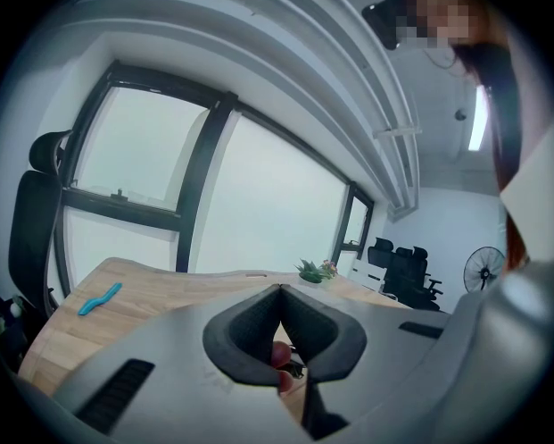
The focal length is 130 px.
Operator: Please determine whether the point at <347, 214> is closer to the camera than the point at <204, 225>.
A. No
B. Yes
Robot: A. No
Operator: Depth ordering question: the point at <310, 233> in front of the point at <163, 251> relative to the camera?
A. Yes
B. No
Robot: B. No
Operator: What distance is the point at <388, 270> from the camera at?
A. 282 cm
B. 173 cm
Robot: B. 173 cm
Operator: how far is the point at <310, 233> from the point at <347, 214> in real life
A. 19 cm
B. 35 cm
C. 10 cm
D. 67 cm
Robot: D. 67 cm
